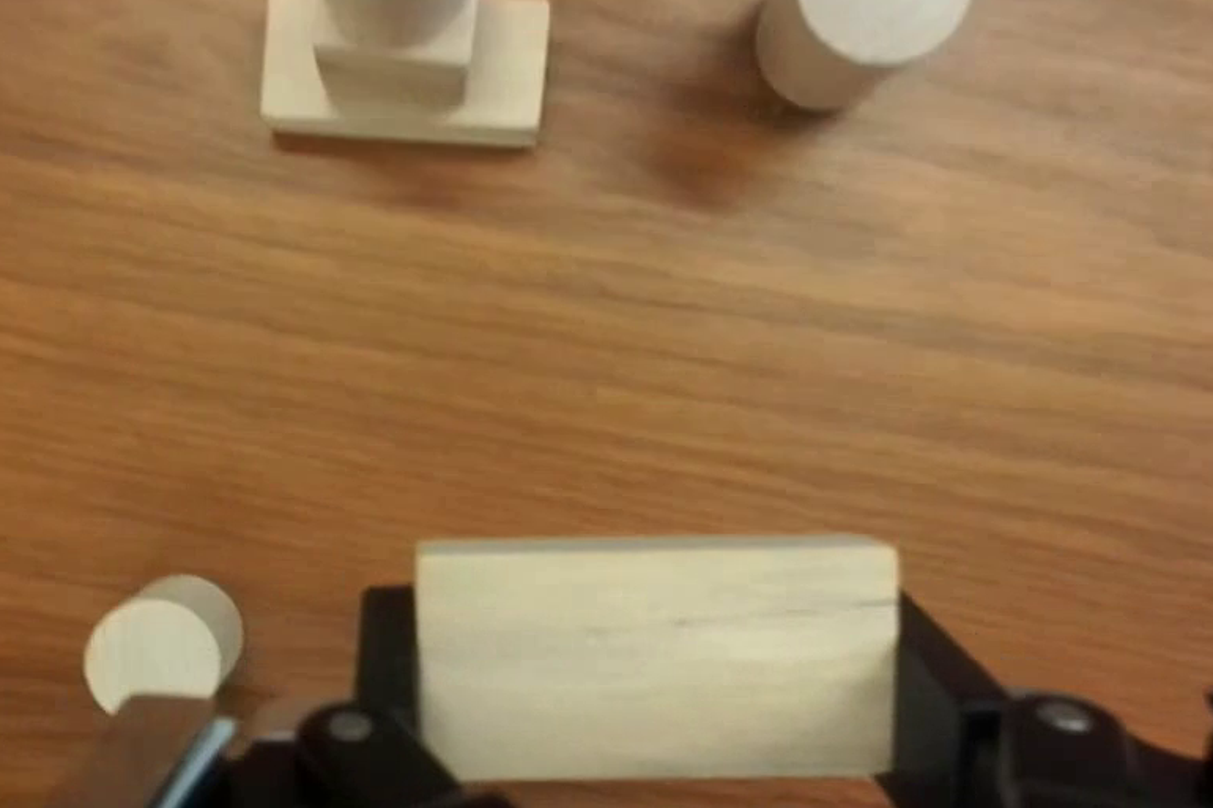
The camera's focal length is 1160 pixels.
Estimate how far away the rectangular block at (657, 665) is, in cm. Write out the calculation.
Real span ≈ 3.1 cm
Opposite edges: (656, 539), (658, 779)
Span in pixels = sqrt((658 - 656)^2 + (779 - 539)^2) = 240 px
Depth = focal length * real span / span in pixels = 1160 * 3.1 / 240 = 15.0 cm
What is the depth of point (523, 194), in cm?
26.7
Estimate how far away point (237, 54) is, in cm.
26.5
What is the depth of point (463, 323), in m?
0.272
